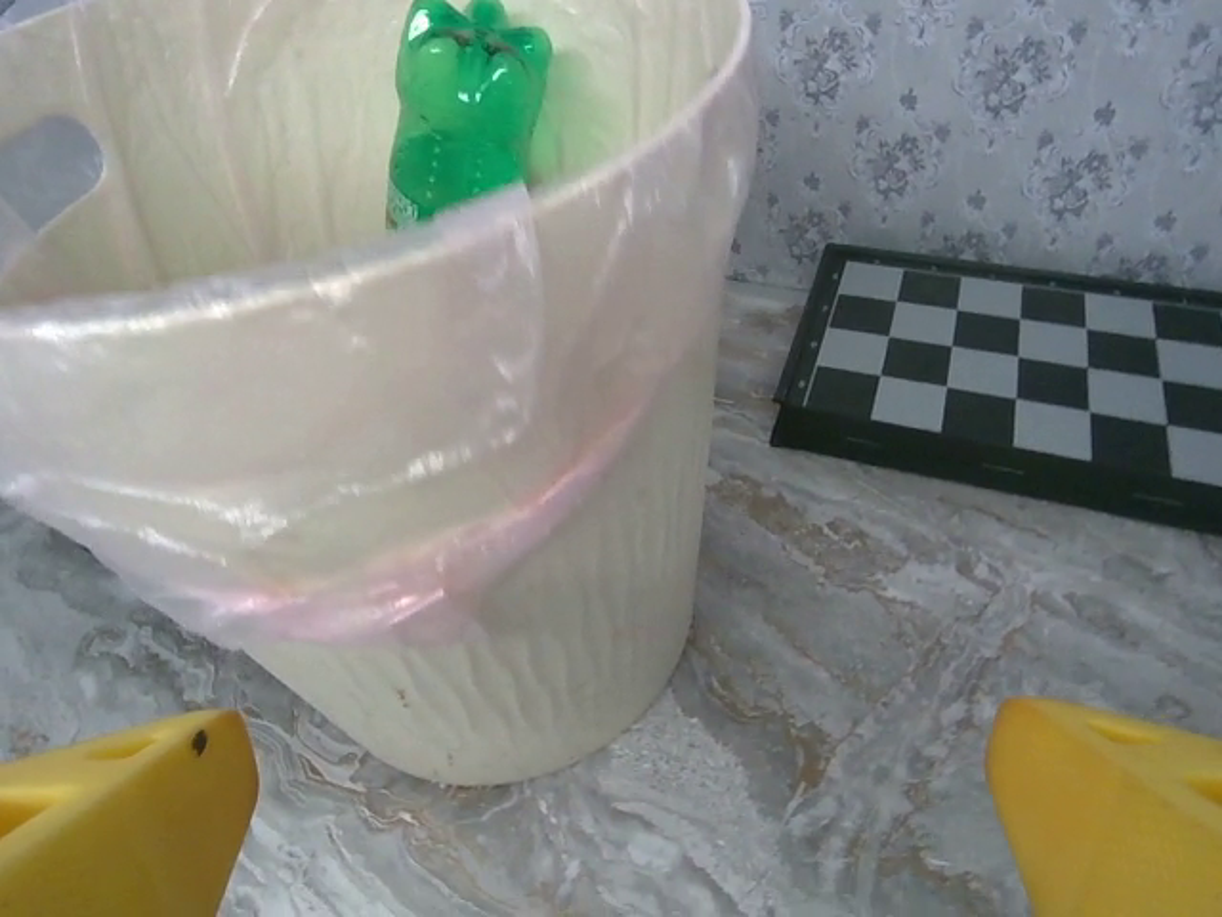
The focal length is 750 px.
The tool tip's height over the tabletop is 27.6 cm.
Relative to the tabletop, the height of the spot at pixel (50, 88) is 27.9 cm.
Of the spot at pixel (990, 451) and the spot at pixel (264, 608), the spot at pixel (990, 451) is lower.
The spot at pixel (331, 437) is 27.3 cm above the tabletop.
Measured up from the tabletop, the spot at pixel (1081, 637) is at 0.0 cm.
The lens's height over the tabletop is 36.9 cm.
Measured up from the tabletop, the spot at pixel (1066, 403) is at 4.1 cm.
